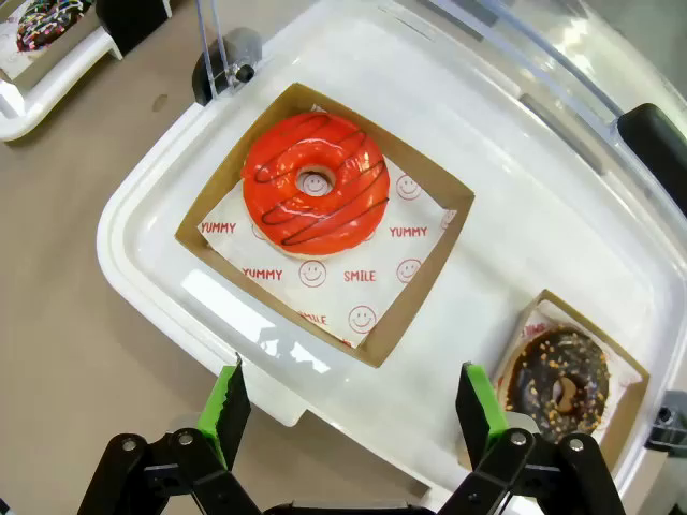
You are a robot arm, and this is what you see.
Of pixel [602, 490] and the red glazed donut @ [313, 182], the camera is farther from the red glazed donut @ [313, 182].
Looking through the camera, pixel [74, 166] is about 24.3 cm away.
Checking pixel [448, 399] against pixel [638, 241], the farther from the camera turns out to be pixel [638, 241].
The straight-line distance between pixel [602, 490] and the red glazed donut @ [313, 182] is 22.0 cm.
